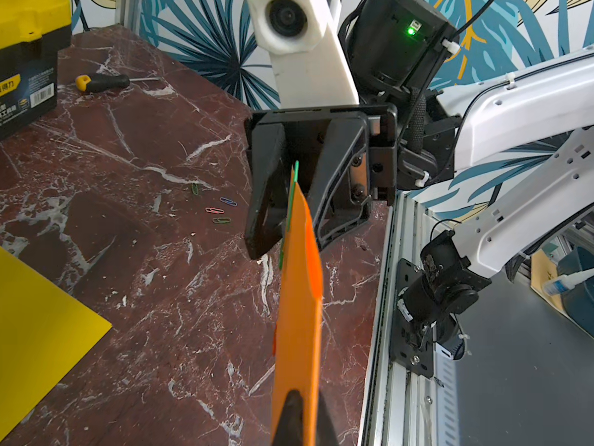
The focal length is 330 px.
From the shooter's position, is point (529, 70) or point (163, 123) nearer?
point (529, 70)

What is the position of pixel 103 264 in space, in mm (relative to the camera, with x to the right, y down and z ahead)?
(-225, 45, 396)

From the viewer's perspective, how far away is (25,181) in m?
0.42

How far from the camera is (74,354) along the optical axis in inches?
13.05

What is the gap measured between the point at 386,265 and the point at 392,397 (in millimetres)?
219

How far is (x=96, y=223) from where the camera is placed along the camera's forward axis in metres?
0.42

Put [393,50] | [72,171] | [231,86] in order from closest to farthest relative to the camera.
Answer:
[393,50], [72,171], [231,86]

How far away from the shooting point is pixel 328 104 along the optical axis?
0.21m

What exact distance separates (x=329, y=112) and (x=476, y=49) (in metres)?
0.54

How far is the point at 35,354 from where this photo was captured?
319 millimetres

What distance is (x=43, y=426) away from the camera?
0.29m

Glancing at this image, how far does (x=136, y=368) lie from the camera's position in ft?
1.14

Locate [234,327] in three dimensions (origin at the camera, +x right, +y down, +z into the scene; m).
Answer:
(-0.076, 0.120, 0.417)

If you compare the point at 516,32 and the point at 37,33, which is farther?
the point at 516,32

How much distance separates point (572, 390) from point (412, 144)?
622 mm

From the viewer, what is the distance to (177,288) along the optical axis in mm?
416

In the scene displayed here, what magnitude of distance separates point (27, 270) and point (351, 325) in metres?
0.40

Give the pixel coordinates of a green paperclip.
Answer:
[290, 204]
